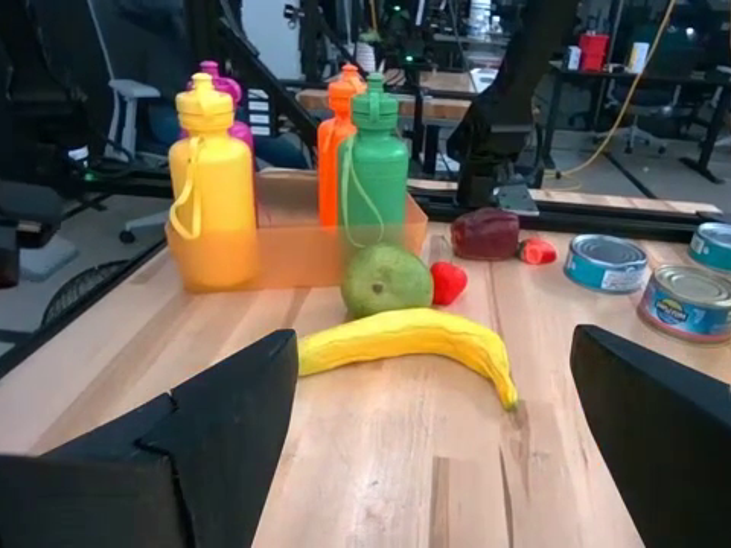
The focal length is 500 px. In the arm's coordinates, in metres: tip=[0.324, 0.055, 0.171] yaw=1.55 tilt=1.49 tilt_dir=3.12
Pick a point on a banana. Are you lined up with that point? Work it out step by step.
Banana: pixel (407, 332)
Spot straight below the gripper: below the image
Error right in the image ~ -0.005 m
Error up in the image ~ 0.245 m
Image right, in the arm's axes = (cos(yaw), sin(yaw)) = (cos(1.55), sin(1.55)) = (0.021, 1.000)
Image up, in the arm's axes = (-sin(yaw), cos(yaw)) = (-1.000, 0.021)
Move = error right * image right + error up * image up = -0.005 * (0.021, 1.000) + 0.245 * (-1.000, 0.021) = (-0.245, 0.000) m
Target = tip + move = (0.324, 0.055) + (-0.245, 0.000) = (0.079, 0.055) m
Distance to move = sqrt((-0.245)**2 + 0.000**2) = 0.245 m
Lined up (within 0.02 m)? 0.245 >= 0.02, so no
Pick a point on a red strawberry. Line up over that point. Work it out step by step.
Red strawberry: pixel (448, 273)
Spot straight below the gripper: below the image
Error right in the image ~ 0.036 m
Error up in the image ~ 0.346 m
Image right, in the arm's axes = (cos(yaw), sin(yaw)) = (cos(1.55), sin(1.55)) = (0.021, 1.000)
Image up, in the arm's axes = (-sin(yaw), cos(yaw)) = (-1.000, 0.021)
Move = error right * image right + error up * image up = 0.036 * (0.021, 1.000) + 0.346 * (-1.000, 0.021) = (-0.345, 0.043) m
Target = tip + move = (0.324, 0.055) + (-0.345, 0.043) = (-0.021, 0.098) m
Distance to move = sqrt((-0.345)**2 + 0.043**2) = 0.348 m
Already lined up (within 0.02 m)? 0.348 >= 0.02, so no
